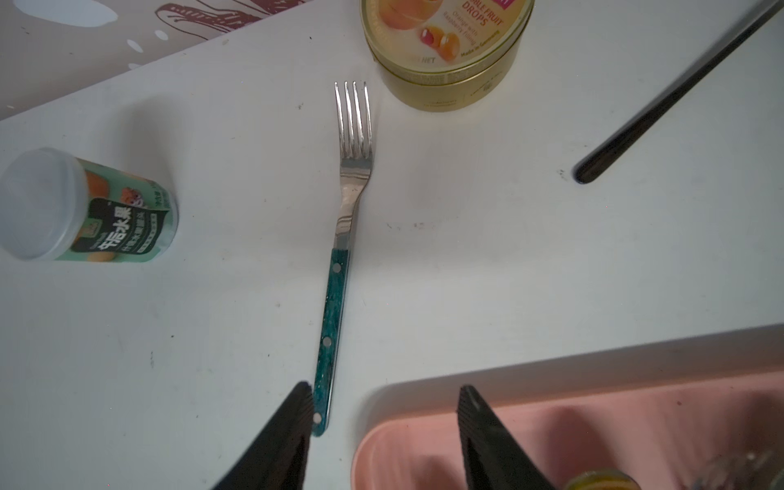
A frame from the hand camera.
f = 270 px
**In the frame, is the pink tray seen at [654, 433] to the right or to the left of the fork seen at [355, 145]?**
Right.

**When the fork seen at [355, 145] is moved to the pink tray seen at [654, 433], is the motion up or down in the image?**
Down.

